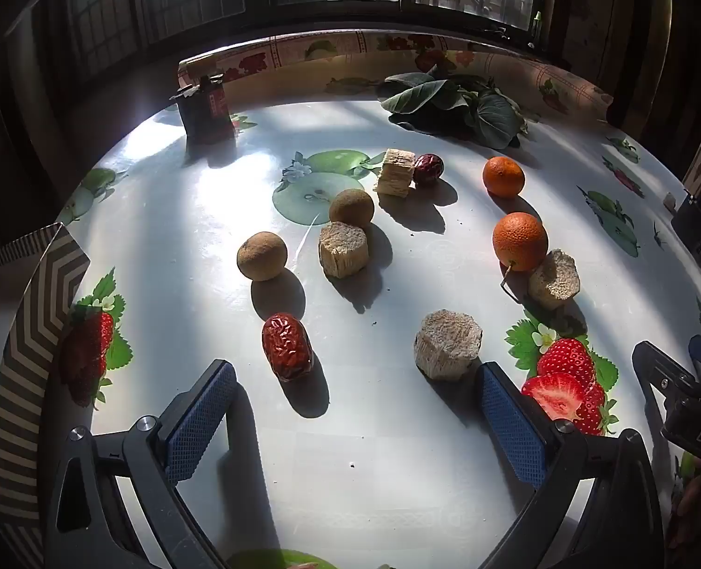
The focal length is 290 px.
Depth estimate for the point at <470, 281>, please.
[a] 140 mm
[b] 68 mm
[a]
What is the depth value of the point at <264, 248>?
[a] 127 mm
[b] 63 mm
[a]
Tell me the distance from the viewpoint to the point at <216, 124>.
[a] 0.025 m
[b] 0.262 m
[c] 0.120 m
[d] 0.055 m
[b]
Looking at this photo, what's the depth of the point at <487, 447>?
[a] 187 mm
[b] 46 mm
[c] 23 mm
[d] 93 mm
[d]
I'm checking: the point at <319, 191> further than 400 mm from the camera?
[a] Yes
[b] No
[b]
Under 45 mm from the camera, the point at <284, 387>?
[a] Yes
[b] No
[b]
